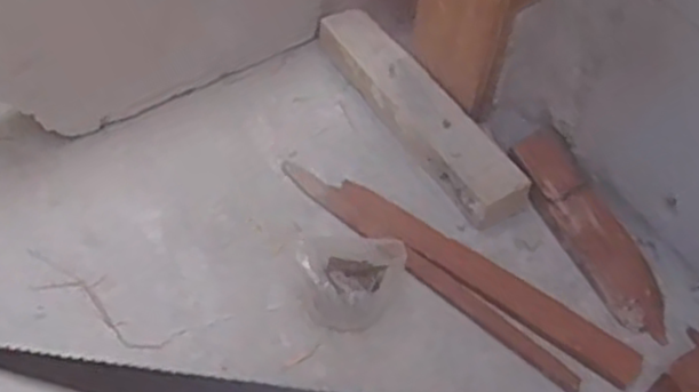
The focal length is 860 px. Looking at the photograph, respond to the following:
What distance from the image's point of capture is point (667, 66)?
68.8 centimetres

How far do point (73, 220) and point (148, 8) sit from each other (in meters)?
0.207

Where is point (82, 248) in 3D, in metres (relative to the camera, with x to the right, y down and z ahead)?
(-0.234, 0.047, 0.772)

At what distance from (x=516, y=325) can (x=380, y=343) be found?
4.63 inches

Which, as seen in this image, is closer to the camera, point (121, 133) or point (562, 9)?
point (562, 9)

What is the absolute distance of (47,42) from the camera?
76.5 cm

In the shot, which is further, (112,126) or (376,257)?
(112,126)

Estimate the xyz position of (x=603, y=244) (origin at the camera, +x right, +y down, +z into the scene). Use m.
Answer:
(0.229, 0.043, 0.769)

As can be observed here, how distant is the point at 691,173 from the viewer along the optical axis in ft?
2.341

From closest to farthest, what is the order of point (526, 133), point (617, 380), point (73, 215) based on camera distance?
point (617, 380), point (73, 215), point (526, 133)

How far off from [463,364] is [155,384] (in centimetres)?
25.1

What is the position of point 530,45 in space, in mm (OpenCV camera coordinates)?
(171, -143, 812)

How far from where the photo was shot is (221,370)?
27.90 inches

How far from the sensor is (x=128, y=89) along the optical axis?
85.1 cm

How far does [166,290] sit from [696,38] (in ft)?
1.569

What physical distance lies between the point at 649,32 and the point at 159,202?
0.454m

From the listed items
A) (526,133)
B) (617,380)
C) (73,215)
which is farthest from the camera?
(526,133)

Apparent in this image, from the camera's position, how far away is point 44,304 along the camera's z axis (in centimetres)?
73.4

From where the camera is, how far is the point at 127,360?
70.8 cm

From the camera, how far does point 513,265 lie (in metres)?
0.791

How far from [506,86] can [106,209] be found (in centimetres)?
40.1

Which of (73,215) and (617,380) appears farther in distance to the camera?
(73,215)

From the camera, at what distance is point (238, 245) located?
0.785m
